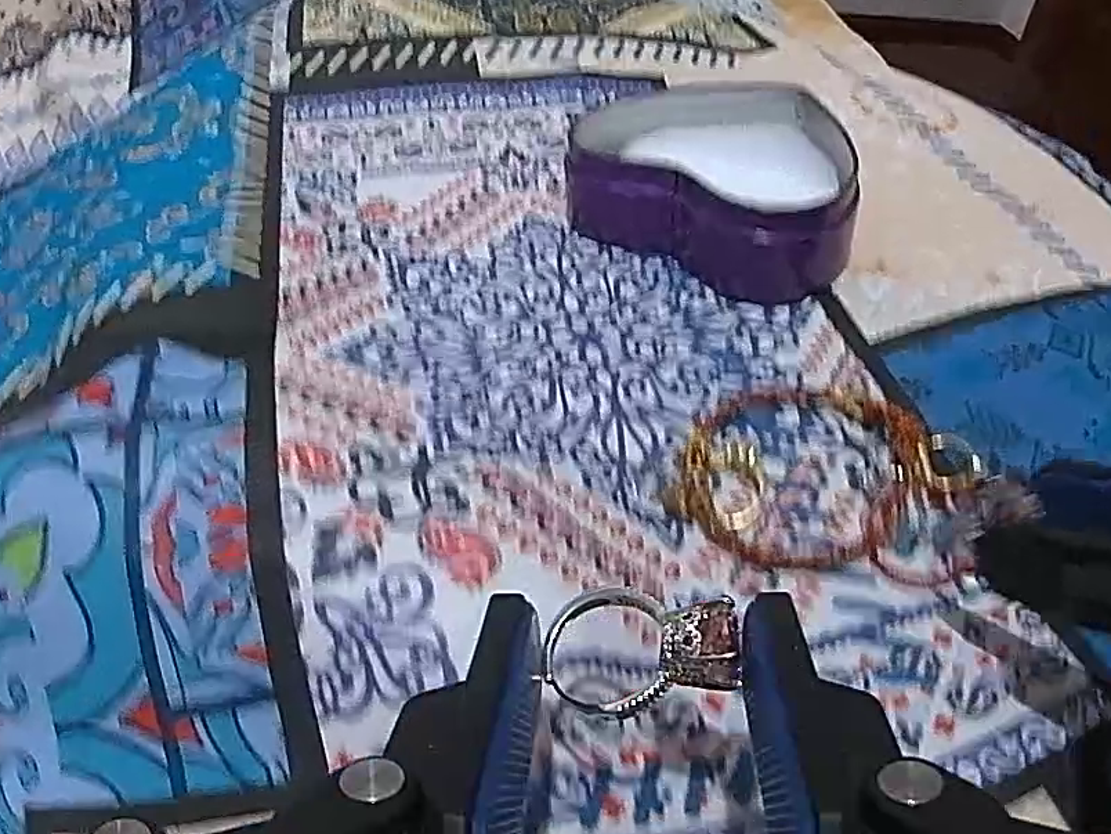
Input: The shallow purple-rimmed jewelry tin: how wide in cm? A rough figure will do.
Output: ~9 cm
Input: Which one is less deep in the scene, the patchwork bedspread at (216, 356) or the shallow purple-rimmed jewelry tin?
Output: the patchwork bedspread
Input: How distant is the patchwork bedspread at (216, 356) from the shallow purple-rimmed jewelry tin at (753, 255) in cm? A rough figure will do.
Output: ~16 cm
